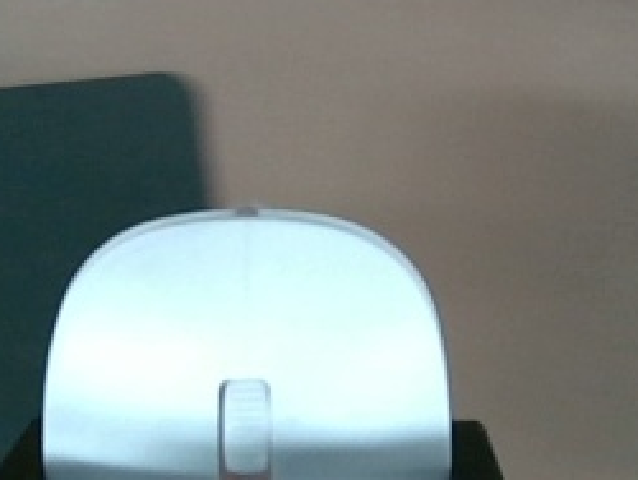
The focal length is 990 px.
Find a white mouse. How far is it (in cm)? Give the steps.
Position in the image: (251, 460)
Opposite edges: (47, 471), (447, 467)
Size in pixels = sqrt((447 - 47)^2 + (471 - 467)^2) = 400 px
Actual size: about 5.4 cm
Distance = focal length * actual size / size in pixels = 990 * 5.4 / 400 = 13.4 cm
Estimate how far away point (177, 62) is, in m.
0.294
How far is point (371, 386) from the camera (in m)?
0.130
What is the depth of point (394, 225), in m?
0.301
